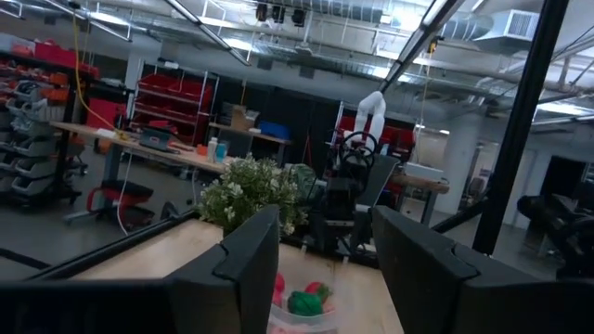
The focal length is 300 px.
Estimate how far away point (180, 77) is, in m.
4.796
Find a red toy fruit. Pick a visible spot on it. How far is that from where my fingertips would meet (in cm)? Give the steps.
Where the fingertips would meet: at (326, 222), depth ~ 11.0 cm
Red toy fruit: at (316, 288), depth ~ 49.9 cm
Forward = object depth - fingertip depth = 49.9 - 11.0 = 38.9 cm
Right of the fingertips ~ 2.0 cm
Down from the fingertips ~ 17.8 cm
Distance = sqrt(forward**2 + right**2 + down**2) = sqrt(38.9**2 + 2.0**2 + 17.8**2) = 42.8 cm
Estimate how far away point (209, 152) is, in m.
2.289
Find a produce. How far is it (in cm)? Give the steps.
Location: (303, 302)
Opposite edges: (288, 303), (321, 303)
Size in the image = 321 - 288 = 33 px
True size ~ 4.9 cm
Depth = focal length * true size / size in the image = 300 * 4.9 / 33 = 44.5 cm
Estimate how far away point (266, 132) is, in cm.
458.5
